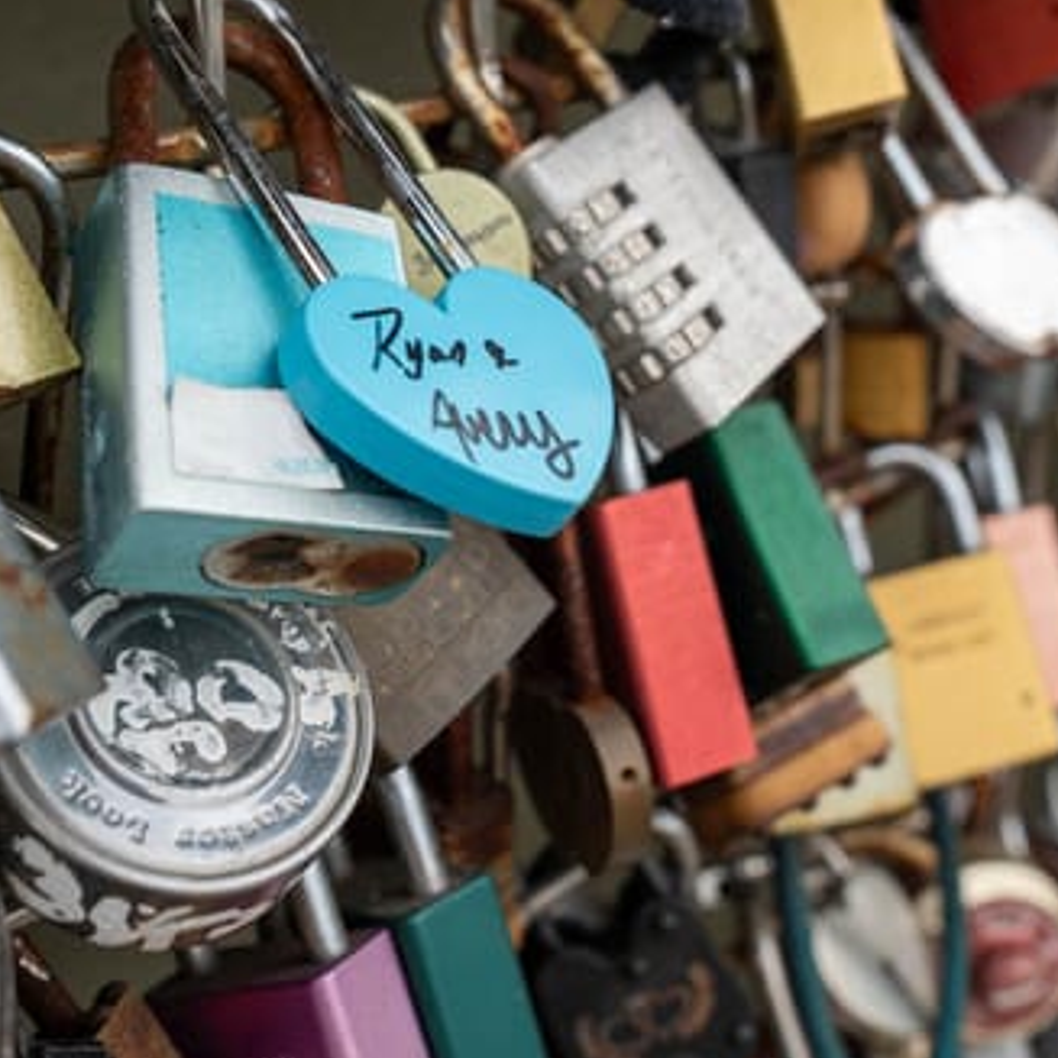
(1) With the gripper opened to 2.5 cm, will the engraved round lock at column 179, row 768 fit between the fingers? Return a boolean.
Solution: False
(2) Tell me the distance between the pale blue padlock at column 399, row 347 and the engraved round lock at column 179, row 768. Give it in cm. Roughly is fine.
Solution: 5
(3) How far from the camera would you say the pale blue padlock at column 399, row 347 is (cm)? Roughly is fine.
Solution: 22
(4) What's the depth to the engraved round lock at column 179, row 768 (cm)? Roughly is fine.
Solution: 23
